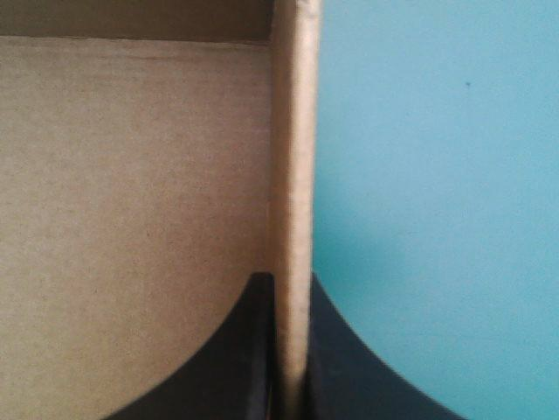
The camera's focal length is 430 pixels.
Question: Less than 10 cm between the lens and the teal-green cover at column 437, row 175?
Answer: No.

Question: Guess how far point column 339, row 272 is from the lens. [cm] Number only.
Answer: 18.5

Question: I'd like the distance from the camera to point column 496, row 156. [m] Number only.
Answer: 0.183

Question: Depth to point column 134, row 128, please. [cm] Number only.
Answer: 16.9

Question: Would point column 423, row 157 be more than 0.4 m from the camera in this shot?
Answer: No.

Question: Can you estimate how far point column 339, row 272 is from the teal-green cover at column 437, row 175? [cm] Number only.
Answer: 5.8

